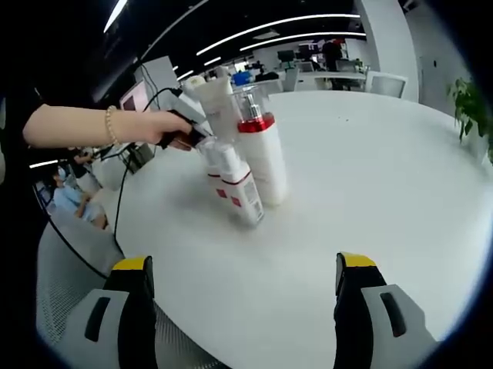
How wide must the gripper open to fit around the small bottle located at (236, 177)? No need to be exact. 3 cm
